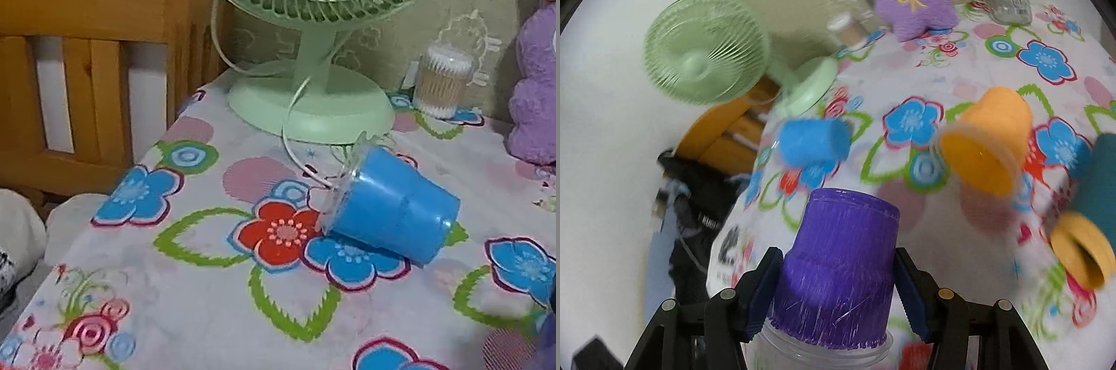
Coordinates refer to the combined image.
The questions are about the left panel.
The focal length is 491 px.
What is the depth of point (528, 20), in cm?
47.1
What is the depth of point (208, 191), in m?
0.361
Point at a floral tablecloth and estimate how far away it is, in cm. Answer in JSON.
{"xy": [269, 336], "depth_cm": 27.2}
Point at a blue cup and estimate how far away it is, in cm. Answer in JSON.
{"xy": [392, 209], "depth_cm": 30.8}
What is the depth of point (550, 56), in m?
0.453
